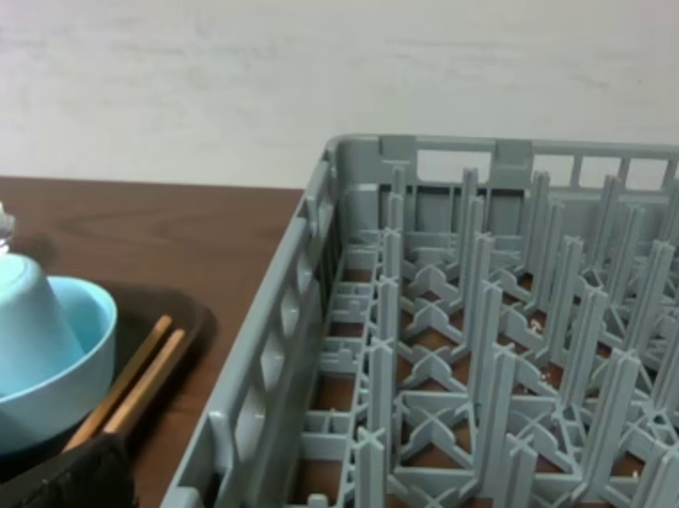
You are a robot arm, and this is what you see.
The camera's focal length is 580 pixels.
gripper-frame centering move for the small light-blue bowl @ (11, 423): 19.3 centimeters to the left, then 11.3 centimeters down
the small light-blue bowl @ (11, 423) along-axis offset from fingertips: 15.0 centimeters
